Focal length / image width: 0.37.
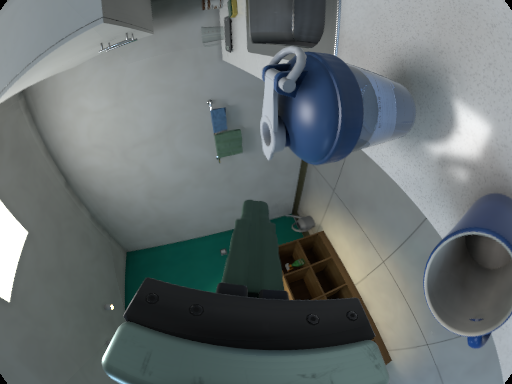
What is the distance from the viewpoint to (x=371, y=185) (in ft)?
4.218

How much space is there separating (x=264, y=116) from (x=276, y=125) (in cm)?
1.9

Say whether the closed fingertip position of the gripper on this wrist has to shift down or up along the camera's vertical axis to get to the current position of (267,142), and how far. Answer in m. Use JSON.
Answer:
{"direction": "up", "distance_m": 0.058}

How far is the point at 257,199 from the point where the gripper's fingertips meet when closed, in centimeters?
226.2

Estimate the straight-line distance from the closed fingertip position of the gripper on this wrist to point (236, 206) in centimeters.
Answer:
225.2

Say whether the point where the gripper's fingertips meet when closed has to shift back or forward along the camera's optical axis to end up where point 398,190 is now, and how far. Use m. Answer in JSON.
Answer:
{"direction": "forward", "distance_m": 0.859}

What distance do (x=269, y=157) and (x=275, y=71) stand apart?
2.85 inches

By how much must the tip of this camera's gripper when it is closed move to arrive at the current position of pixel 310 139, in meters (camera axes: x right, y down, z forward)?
(0.039, -0.052, -0.042)

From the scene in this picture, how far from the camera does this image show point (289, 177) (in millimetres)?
2324

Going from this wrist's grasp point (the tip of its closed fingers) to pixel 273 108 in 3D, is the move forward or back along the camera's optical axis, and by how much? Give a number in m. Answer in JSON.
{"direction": "back", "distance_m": 0.042}

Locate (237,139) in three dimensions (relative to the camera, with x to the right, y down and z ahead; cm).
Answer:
(-16.6, -47.2, 165.3)

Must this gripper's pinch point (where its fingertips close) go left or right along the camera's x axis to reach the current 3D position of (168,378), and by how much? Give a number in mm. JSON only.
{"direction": "left", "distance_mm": 20}

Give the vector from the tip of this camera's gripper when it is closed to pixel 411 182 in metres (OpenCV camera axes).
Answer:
(0.186, -0.026, 0.004)

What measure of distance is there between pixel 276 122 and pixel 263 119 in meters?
0.022

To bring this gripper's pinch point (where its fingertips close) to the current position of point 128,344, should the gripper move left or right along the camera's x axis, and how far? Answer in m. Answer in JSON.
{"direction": "left", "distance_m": 0.033}

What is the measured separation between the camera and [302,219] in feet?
7.990

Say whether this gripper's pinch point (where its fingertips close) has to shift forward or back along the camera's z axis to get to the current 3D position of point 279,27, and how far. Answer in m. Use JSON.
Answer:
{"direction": "forward", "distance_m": 0.356}

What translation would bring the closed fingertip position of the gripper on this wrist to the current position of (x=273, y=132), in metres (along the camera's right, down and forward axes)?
(0.014, -0.060, -0.030)

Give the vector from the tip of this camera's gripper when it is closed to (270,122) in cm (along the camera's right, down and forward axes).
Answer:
(1.2, -6.8, -3.0)

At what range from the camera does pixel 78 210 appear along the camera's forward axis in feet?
4.807
